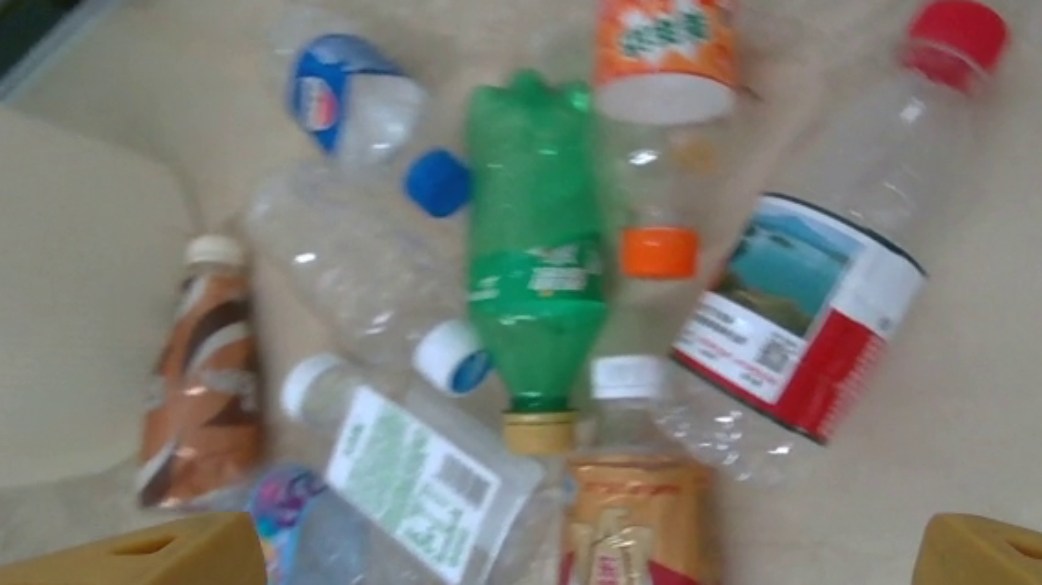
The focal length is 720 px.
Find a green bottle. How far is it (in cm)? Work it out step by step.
Location: (536, 222)
Edge pixels: (525, 70), (545, 453)
Apparent size = √((545 − 525)² + (453 − 70)²) = 384 px
Real size ≈ 16.0 cm
Distance = focal length × real size ÷ apparent size = 720 × 16.0 ÷ 384 = 30.0 cm
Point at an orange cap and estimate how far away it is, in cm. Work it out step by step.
Location: (654, 253)
Edge pixels: (620, 253), (696, 253)
Apparent size = 696 − 620 = 76 px
Real size ≈ 2.9 cm
Distance = focal length × real size ÷ apparent size = 720 × 2.9 ÷ 76 = 27.5 cm
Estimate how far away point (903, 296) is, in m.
0.229
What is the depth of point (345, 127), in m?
0.369
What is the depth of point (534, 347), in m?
0.294
